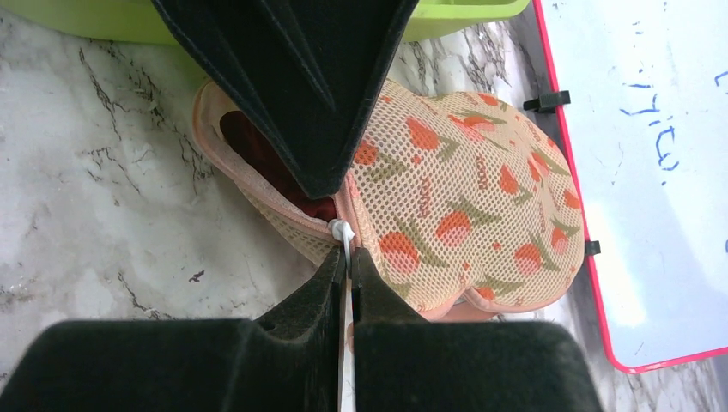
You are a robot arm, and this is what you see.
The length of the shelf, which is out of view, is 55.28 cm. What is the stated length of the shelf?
55.28 cm.

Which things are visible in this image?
The image shows black gripper parts, a patterned mesh pouch with dark red material inside, a green object, a white board and a marbled surface.

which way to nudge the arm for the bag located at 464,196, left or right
Right.

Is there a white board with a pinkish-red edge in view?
Yes, there is.

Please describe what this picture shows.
A black gripper is positioned at a patterned mesh fabric item on a marbled surface, with a green object and a white board nearby.

